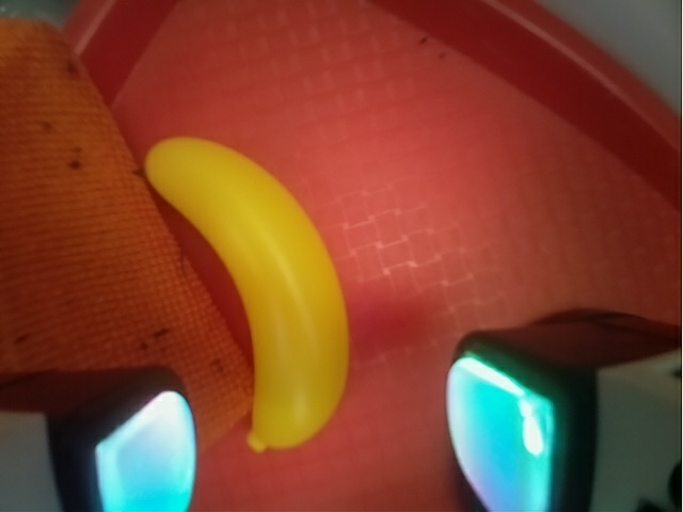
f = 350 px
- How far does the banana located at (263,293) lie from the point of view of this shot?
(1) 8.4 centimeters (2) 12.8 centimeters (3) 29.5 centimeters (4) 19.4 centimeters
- (1)
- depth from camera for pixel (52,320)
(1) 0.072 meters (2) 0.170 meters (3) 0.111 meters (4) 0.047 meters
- (1)
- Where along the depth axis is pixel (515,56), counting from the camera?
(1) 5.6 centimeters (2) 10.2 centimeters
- (2)
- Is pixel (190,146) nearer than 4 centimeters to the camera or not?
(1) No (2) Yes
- (1)
